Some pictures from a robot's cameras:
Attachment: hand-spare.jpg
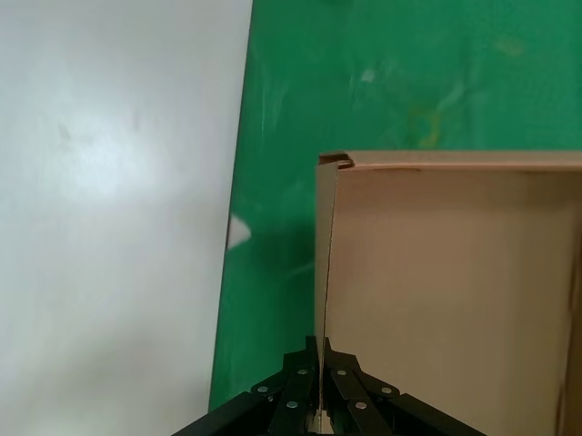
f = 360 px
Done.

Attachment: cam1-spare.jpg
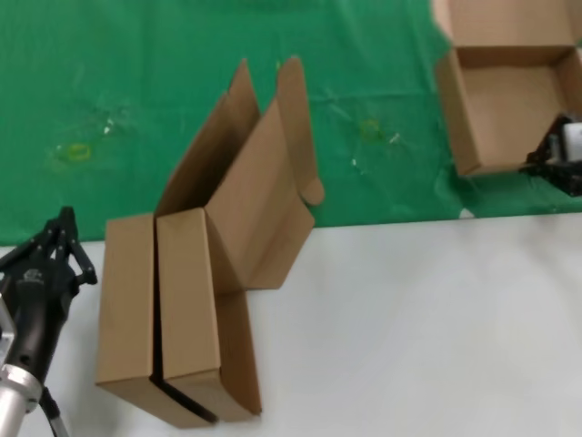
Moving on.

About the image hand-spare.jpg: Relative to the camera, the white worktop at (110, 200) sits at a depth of 24 cm.
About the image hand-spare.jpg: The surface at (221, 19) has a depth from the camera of 29 cm.
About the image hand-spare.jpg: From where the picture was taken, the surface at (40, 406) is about 22 cm away.
